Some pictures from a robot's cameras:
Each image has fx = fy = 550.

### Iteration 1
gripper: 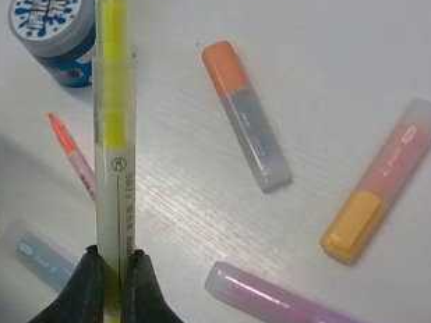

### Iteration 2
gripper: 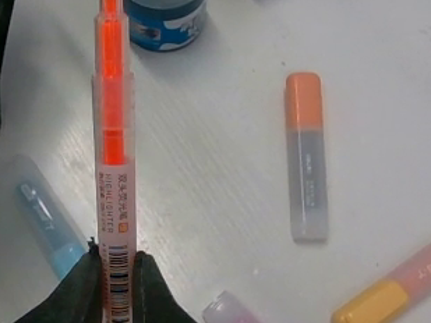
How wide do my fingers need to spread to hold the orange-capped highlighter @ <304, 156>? 0.9 inches
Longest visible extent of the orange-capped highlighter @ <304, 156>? 4.7 inches
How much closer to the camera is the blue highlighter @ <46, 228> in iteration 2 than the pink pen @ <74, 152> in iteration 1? 3.1 inches
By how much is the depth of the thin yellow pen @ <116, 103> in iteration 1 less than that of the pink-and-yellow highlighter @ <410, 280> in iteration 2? 8.5 inches
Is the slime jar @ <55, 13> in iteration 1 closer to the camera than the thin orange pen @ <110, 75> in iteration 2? no
